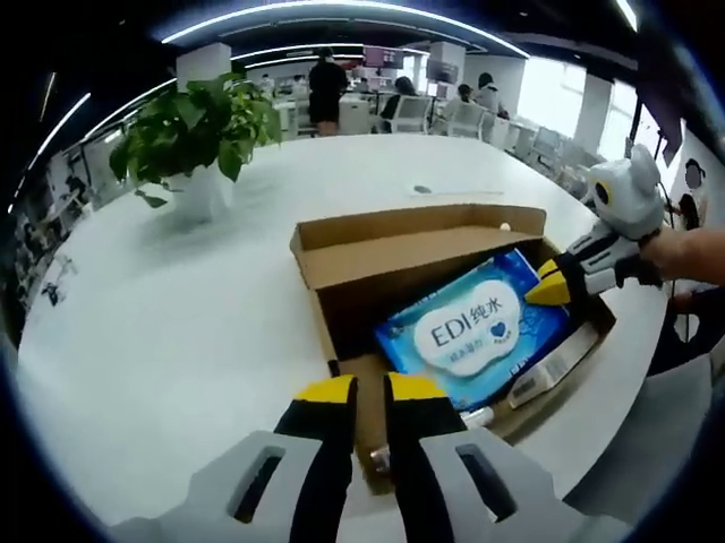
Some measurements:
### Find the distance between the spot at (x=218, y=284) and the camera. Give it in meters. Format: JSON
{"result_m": 0.294}

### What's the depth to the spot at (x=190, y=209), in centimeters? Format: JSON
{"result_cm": 38.3}

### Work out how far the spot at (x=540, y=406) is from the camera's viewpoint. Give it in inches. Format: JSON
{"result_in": 4.5}

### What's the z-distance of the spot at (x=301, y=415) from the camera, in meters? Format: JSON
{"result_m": 0.067}

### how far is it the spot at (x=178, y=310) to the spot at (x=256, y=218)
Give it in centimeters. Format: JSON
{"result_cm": 23.1}

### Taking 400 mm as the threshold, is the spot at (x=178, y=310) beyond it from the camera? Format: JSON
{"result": false}

